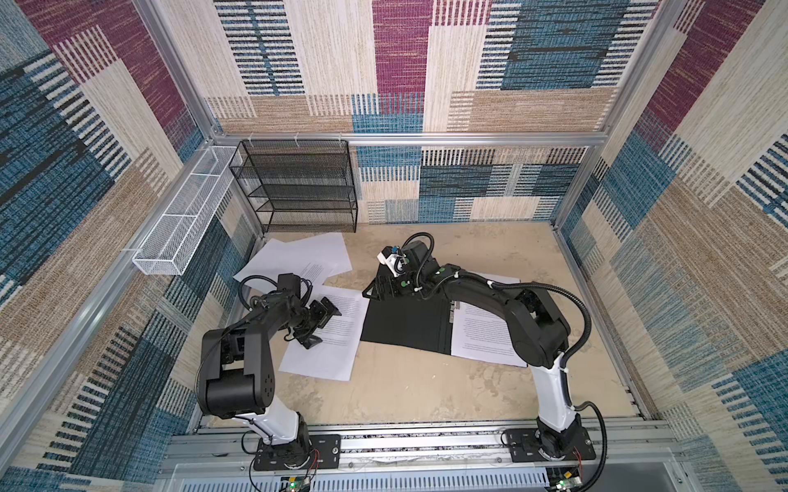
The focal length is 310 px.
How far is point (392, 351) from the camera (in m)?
0.911
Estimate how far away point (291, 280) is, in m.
0.790
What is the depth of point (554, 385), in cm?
58.7
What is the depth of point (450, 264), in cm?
75.5
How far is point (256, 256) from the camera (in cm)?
115.0
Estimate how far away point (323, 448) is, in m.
0.749
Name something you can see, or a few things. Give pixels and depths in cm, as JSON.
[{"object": "black wire mesh shelf", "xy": [290, 186], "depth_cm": 112.1}, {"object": "white wire mesh basket", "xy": [170, 249], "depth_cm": 71.5}]
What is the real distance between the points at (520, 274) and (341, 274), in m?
0.624
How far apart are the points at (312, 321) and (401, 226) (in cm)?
56.0
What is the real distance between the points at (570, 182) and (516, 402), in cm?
78.8
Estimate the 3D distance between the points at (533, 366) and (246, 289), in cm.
92.3
